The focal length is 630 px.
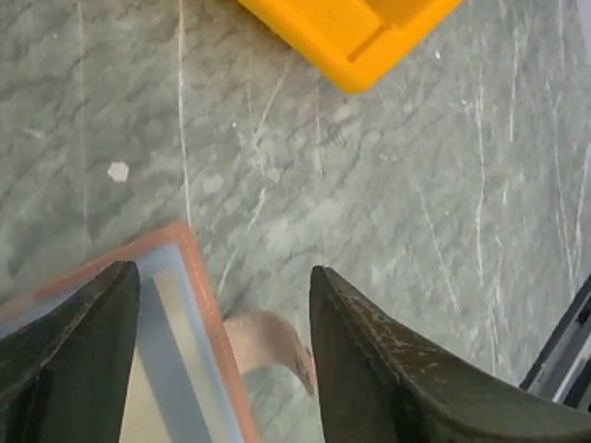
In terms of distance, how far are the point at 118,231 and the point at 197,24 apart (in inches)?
3.24

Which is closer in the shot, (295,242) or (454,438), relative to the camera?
(454,438)

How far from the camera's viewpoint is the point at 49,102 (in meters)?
0.179

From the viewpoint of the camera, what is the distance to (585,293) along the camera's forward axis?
0.515 m

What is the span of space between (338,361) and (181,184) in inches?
4.50

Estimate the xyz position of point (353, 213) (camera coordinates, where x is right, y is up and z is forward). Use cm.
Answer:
(2.5, 0.4, 28.9)

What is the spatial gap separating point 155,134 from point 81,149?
0.029 meters

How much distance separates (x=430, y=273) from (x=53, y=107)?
220 mm

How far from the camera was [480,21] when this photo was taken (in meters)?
0.400

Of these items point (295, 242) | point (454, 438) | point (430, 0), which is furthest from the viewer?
point (295, 242)

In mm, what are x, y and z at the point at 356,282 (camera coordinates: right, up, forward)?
(27, -27, 289)

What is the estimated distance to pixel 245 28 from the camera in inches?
9.57

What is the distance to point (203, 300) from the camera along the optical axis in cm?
21.4

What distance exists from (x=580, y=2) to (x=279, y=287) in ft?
1.523

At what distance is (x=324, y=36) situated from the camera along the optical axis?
0.224 m

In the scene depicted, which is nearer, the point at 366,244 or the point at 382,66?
the point at 382,66

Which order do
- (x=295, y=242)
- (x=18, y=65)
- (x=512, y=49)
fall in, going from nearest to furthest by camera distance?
1. (x=18, y=65)
2. (x=295, y=242)
3. (x=512, y=49)

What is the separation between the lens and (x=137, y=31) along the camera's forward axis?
0.204 m

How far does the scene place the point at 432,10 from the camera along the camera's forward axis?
0.232 meters

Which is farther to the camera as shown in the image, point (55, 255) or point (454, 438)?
point (55, 255)

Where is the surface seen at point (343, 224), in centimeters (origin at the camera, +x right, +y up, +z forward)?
(2.1, -0.1, 28.4)

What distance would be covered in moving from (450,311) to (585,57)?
1.029 ft

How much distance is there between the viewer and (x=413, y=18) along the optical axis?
23.1cm
